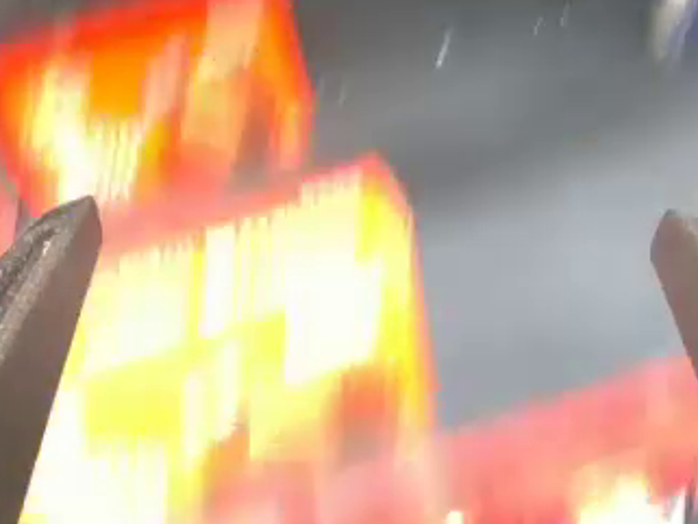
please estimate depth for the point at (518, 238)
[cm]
35.0 cm
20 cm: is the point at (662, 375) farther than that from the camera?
Yes
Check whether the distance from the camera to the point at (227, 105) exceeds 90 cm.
No
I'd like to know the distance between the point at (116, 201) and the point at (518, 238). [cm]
22.5 cm
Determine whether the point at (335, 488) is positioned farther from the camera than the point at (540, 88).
No
